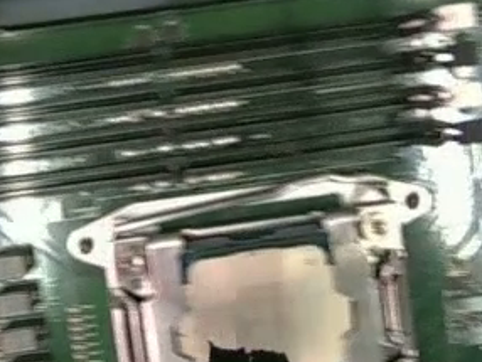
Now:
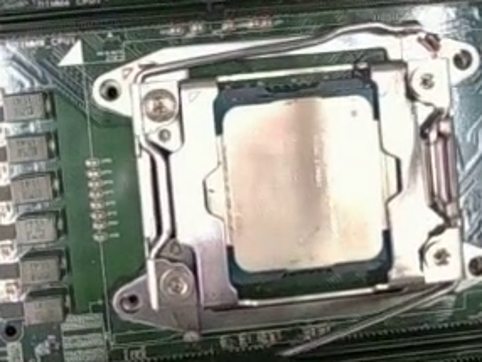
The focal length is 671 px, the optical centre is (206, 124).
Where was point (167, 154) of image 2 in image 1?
[140, 301]
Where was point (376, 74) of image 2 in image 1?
[330, 222]
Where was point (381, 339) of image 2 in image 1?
out of view
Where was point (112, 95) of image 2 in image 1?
[88, 248]
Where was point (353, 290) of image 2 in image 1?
out of view
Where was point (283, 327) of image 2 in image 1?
out of view
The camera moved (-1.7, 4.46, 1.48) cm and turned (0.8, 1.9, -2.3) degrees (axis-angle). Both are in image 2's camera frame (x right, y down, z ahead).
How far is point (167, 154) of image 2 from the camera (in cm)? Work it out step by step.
Match in image 1: (140, 301)
Lens distortion: small
With the camera's turn undone = (140, 301) rotated by (-0.8, -1.9, 2.3) degrees = (110, 309)
Parallax in y = 309 - 154 = 155 px
Pixels from centre = 309 - 124 = 185 px
Depth = (focal length * move down - pixels from centre * move ahead) / parallax = (671 * 4.46 - 185 * 1.48) / 155 = (2992.66 - 273.8) / 155 = 2718.86 / 155 = 17.5 cm
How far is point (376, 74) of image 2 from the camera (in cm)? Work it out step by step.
Match in image 1: (330, 222)
Lens distortion: small
With the camera's turn undone = (330, 222) rotated by (-0.8, -1.9, 2.3) degrees = (303, 235)
Parallax in y = 235 - 74 = 161 px
Pixels from centre = 235 - 124 = 111 px
Depth = (focal length * move down - pixels from centre * move ahead) / parallax = (671 * 4.46 - 111 * 1.48) / 161 = (2992.66 - 164.28) / 161 = 2828.38 / 161 = 17.6 cm
